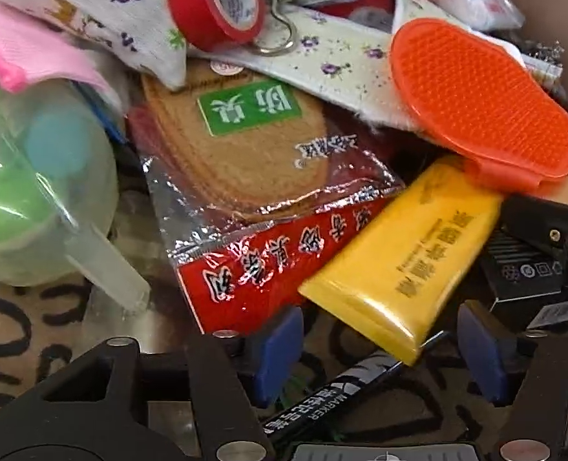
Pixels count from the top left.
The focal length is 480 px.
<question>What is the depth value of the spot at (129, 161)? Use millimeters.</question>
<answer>224 millimeters.</answer>
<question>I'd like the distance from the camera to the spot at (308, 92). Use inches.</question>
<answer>8.3 inches.</answer>
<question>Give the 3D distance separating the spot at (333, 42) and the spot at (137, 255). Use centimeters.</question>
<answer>13.2 centimeters.</answer>
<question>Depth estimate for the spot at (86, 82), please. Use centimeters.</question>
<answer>18.0 centimeters.</answer>
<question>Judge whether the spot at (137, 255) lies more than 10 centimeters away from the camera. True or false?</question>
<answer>True.</answer>
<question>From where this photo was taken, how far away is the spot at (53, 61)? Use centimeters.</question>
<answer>16.5 centimeters.</answer>
